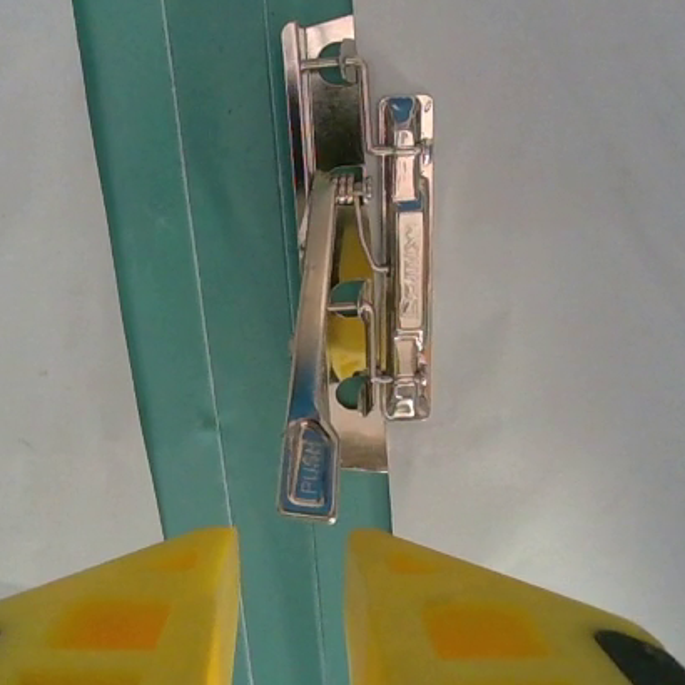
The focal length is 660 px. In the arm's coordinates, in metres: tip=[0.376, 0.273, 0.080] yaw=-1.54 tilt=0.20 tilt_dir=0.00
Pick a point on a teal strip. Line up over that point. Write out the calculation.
Teal strip: at (184, 7)
Spot straight below the gripper: (293, 530)
Error right in the image: about -0.020 m
Error up in the image: about 0.084 m
Image right, in the arm's axes = (cos(yaw), sin(yaw)) = (cos(-1.54), sin(-1.54)) = (0.031, -1.000)
Image up, in the arm's axes = (-sin(yaw), cos(yaw)) = (1.000, 0.031)
Move = error right * image right + error up * image up = -0.020 * (0.031, -1.000) + 0.084 * (1.000, 0.031) = (0.083, 0.023) m
Goal = tip + move = (0.376, 0.273) + (0.083, 0.023) = (0.459, 0.296) m
Distance to move = sqrt(0.083^2 + 0.023^2) = 0.086 m
Lined up already (within 0.02 m)? 0.086 >= 0.02, so no
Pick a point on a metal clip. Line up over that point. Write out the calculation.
Metal clip: at (360, 164)
Spot straight below the gripper: (293, 530)
Error right in the image: about 0.015 m
Error up in the image: about 0.053 m
Image right, in the arm's axes = (cos(yaw), sin(yaw)) = (cos(-1.54), sin(-1.54)) = (0.031, -1.000)
Image up, in the arm's axes = (-sin(yaw), cos(yaw)) = (1.000, 0.031)
Move = error right * image right + error up * image up = 0.015 * (0.031, -1.000) + 0.053 * (1.000, 0.031) = (0.053, -0.013) m
Goal = tip + move = (0.376, 0.273) + (0.053, -0.013) = (0.429, 0.260) m
Distance to move = sqrt(0.053^2 + (-0.013)^2) = 0.055 m
Lined up already (within 0.02 m)? 0.055 >= 0.02, so no
